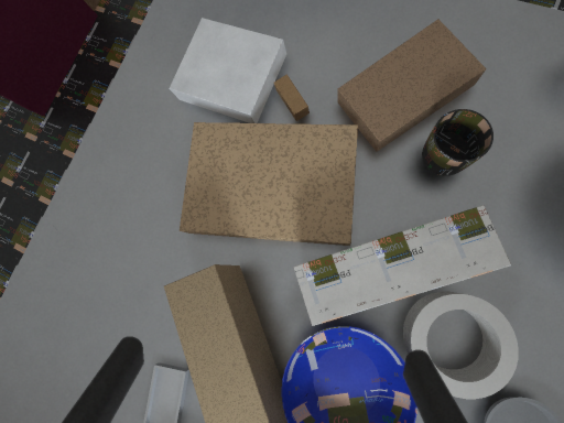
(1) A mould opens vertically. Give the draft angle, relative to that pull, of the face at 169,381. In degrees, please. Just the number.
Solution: 90
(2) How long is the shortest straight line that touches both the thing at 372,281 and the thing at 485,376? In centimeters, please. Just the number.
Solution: 1.5
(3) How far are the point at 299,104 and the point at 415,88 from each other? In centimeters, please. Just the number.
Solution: 15.4
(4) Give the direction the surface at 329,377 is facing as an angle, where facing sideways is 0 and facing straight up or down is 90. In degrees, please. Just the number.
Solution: 90
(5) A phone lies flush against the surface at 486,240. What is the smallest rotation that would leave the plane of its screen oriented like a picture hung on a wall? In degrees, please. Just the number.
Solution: 90
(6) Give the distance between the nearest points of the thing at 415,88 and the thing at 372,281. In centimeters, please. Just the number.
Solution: 11.9
